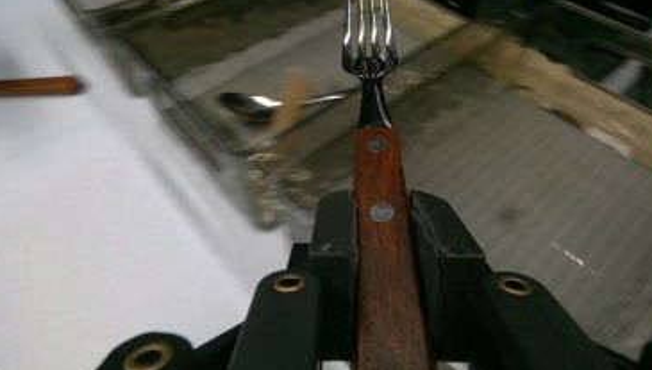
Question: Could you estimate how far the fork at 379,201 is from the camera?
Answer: Around 10.0 cm.

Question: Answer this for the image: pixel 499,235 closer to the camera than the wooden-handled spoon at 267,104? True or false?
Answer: true

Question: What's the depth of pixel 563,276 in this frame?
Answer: Depth: 22.9 cm.

